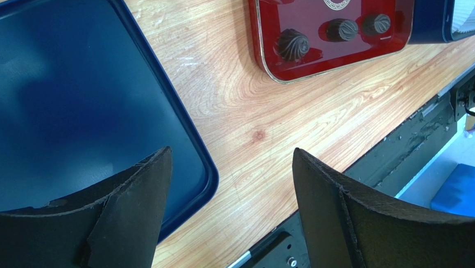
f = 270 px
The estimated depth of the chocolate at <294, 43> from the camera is 24.3 cm.
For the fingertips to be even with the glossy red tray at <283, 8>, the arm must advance 15.6 cm.
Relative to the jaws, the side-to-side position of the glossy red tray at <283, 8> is 4.6 cm right.
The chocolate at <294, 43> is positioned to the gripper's right.
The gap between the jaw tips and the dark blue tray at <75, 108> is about 10.9 cm.
